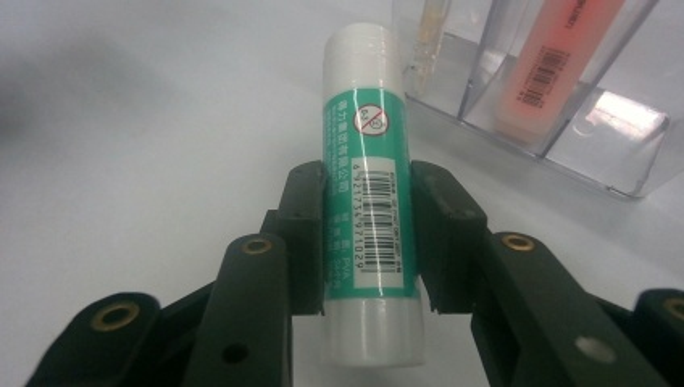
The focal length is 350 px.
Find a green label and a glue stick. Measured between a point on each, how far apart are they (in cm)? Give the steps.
Green label: at (368, 224), depth: about 9.1 cm
Glue stick: at (373, 315), depth: about 8.3 cm
Difference in the image plane: about 2.1 cm
Depth difference = 9.1 - 8.3 = 0.8 cm
Total distance = sqrt(difference in the image plane^2 + depth difference^2) = sqrt(2.1^2 + 0.8^2) = 2.2 cm
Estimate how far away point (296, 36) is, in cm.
21.7
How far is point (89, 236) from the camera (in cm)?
15.7
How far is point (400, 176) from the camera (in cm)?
9.7
